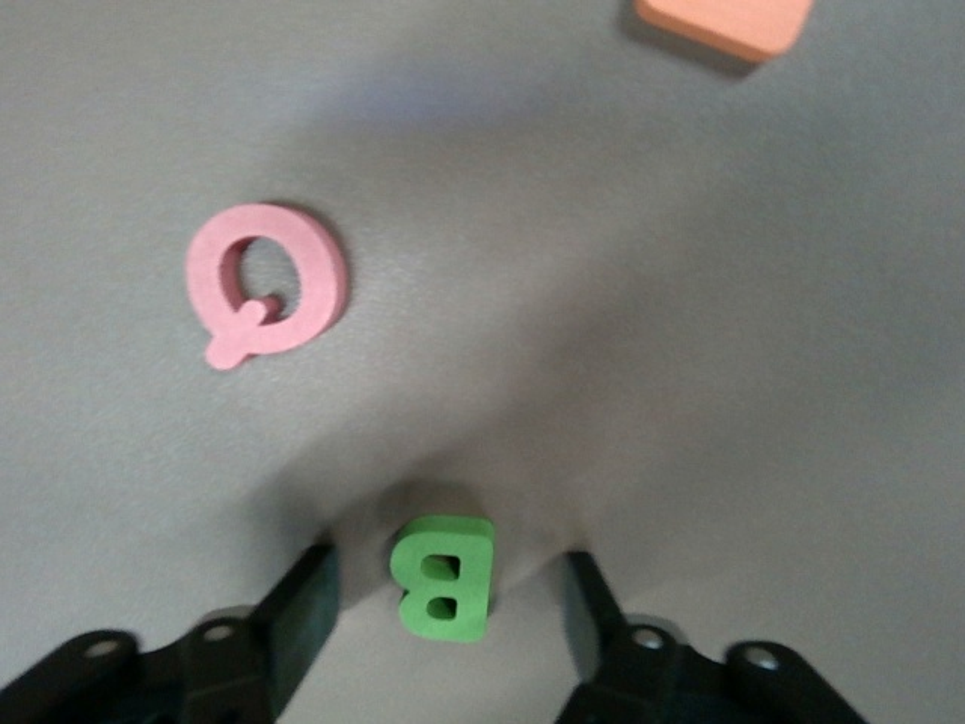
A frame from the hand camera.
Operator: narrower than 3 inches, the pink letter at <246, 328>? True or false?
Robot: True.
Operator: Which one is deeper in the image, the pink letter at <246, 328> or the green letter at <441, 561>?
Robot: The green letter.
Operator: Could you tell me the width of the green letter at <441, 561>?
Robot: 0.024 metres.
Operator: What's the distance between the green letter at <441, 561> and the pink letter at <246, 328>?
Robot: 0.074 metres.
